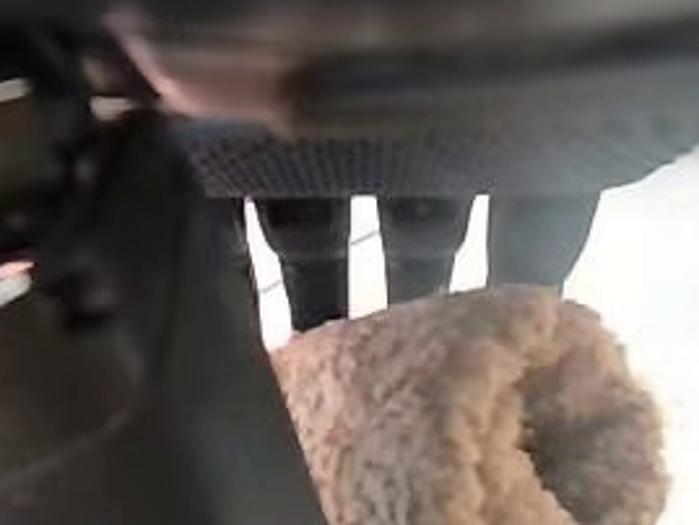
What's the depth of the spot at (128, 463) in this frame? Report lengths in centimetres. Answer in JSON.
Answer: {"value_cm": 6.1}
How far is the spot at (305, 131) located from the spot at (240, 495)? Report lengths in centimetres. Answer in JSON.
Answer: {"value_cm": 3.2}
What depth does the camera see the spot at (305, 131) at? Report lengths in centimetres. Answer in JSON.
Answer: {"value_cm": 6.7}
